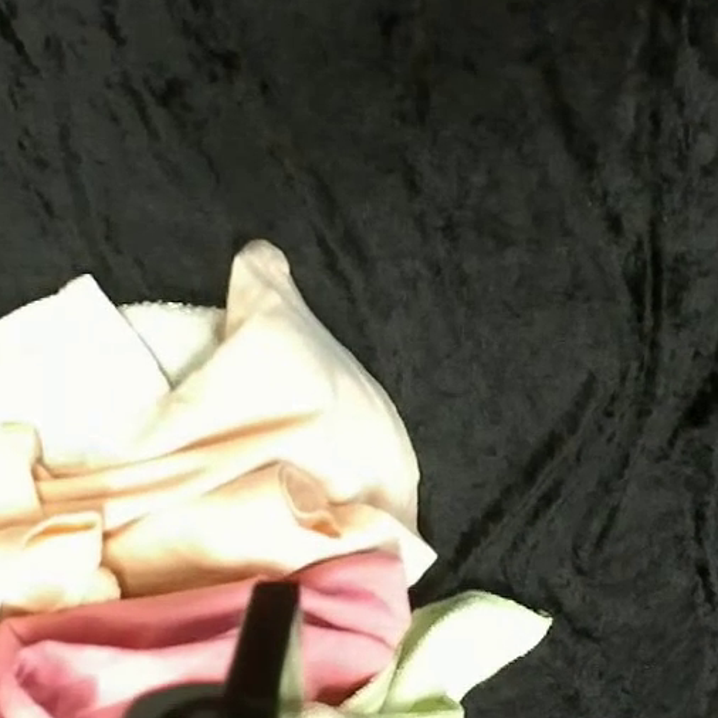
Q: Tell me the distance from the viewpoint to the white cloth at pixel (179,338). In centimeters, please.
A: I'd estimate 43.7 centimetres.
